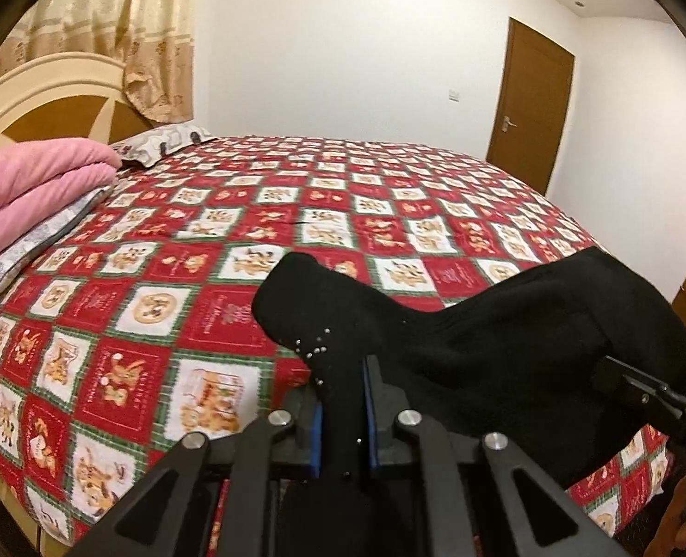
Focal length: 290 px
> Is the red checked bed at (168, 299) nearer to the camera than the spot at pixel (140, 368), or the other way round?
spot at pixel (140, 368)
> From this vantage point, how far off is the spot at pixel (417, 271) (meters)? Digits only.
0.379
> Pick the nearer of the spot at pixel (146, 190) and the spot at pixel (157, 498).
spot at pixel (157, 498)
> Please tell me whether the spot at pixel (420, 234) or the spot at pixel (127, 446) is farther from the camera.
spot at pixel (420, 234)
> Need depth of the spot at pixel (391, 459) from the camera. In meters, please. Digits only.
0.063
